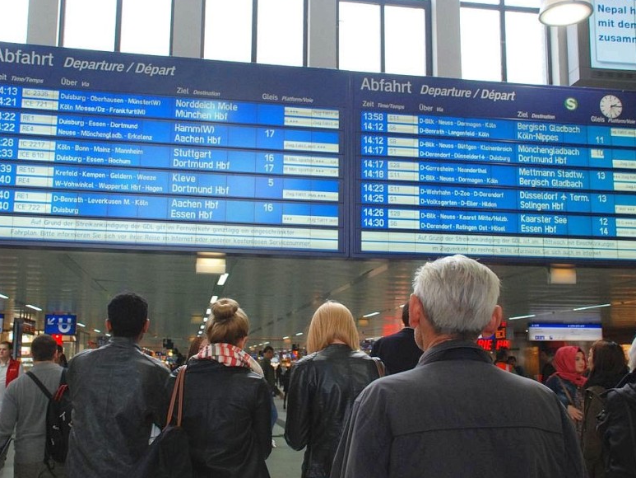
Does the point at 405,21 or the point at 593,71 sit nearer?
the point at 593,71

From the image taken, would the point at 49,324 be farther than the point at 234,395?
Yes

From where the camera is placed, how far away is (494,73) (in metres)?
12.9

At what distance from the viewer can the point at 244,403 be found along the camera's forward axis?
323cm

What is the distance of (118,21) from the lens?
12096 mm

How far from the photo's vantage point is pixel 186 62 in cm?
639

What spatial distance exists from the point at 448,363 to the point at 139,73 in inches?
212

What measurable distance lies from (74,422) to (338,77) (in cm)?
428

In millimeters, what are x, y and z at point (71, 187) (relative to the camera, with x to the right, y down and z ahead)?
(-2160, -452, 5929)

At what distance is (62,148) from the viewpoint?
6.03 meters

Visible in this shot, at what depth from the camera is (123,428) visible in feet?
10.9

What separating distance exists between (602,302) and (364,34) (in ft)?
23.3

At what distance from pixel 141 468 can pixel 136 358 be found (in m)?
0.67

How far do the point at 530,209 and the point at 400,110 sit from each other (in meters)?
1.59

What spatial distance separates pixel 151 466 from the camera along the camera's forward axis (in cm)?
289

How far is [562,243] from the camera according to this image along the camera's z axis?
6546mm

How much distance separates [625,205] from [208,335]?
4.99m

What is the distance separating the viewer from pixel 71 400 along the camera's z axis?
3.44m

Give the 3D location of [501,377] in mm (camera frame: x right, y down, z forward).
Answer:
(439, 330, 1616)

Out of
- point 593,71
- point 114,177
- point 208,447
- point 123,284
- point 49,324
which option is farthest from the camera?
point 49,324

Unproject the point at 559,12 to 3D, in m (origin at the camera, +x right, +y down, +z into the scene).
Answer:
(2.26, -2.11, 6.31)

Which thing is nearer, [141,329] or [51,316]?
[141,329]

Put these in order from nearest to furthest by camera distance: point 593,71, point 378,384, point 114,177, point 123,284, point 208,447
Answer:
point 378,384
point 208,447
point 114,177
point 593,71
point 123,284
